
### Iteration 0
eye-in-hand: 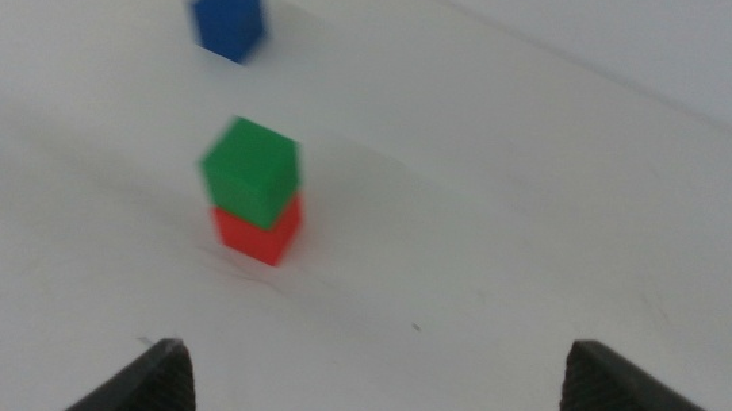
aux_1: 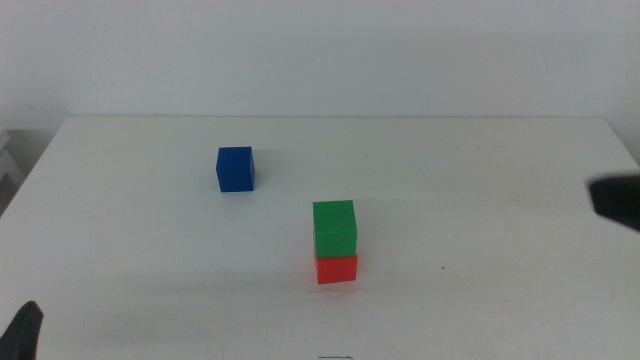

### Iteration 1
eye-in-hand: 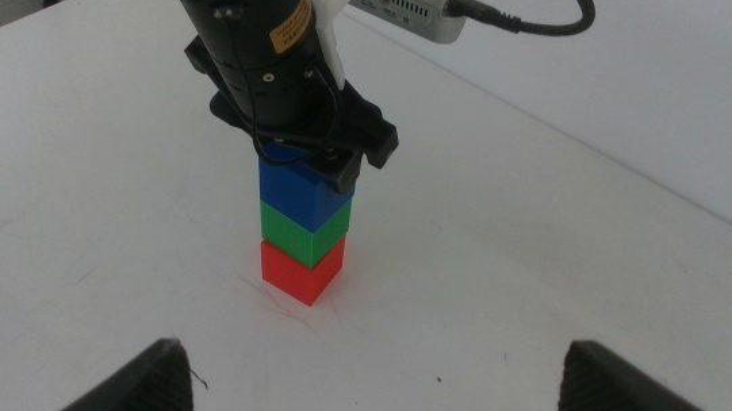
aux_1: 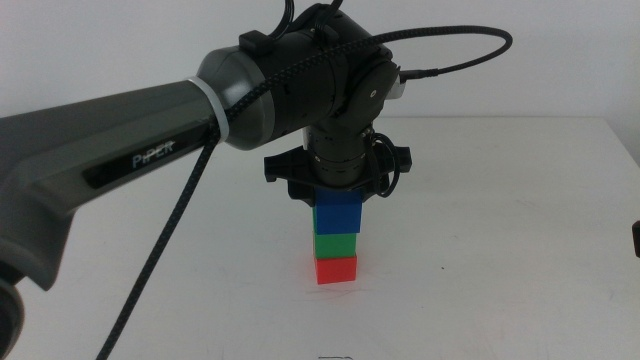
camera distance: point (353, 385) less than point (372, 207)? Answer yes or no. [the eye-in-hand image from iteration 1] yes
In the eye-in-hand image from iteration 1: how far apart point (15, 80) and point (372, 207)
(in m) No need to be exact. approximately 0.42m
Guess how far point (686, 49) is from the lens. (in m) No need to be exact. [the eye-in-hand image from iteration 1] approximately 0.58m
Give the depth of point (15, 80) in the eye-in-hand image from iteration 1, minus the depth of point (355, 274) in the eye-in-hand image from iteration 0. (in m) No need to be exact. 0.16m
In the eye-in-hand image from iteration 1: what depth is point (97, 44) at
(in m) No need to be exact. approximately 0.72m
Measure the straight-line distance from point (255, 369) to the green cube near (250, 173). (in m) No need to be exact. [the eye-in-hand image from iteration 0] approximately 0.15m
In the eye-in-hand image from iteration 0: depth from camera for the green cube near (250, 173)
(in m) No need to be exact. approximately 0.41m
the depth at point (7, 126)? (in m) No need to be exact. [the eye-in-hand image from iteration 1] approximately 0.62m
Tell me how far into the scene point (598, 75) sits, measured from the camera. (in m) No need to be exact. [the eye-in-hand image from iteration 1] approximately 0.64m
